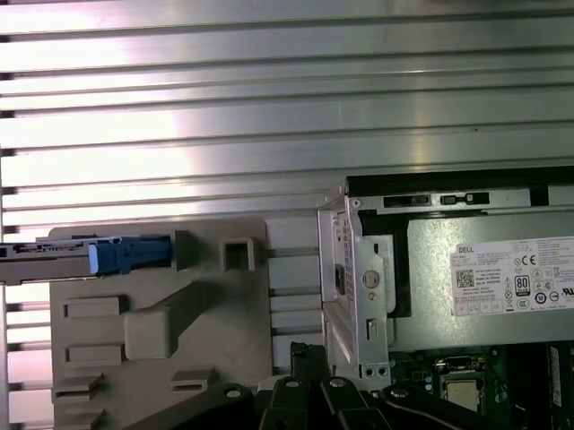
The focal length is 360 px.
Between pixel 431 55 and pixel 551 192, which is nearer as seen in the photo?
pixel 551 192

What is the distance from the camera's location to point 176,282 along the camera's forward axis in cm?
35.3

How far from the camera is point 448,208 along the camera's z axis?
19.7 cm

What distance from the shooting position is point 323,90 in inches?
14.48

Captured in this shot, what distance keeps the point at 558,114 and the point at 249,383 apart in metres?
0.425

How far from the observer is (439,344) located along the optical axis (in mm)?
205

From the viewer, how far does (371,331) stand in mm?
189

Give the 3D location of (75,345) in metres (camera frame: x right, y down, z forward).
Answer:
(-0.208, 0.124, 0.346)

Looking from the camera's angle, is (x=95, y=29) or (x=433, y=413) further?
(x=95, y=29)

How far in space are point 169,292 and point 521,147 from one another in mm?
393

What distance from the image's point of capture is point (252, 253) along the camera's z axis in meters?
0.317

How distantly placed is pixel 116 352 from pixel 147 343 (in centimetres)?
15.8

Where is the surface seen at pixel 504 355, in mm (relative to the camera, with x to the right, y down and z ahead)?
(212, 133, 343)

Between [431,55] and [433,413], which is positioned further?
[431,55]

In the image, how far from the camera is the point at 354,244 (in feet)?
0.627

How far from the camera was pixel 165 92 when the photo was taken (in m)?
0.365

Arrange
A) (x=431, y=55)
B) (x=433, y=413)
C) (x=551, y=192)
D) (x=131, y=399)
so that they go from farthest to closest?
1. (x=431, y=55)
2. (x=131, y=399)
3. (x=551, y=192)
4. (x=433, y=413)

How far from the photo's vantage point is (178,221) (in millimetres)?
358

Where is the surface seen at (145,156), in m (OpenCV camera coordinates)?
(-0.145, -0.065, 0.363)

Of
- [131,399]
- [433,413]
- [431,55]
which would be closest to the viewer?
[433,413]

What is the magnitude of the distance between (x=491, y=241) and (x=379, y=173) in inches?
6.79

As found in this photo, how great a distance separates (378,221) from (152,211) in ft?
0.826

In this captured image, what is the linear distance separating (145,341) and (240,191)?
18.5 cm
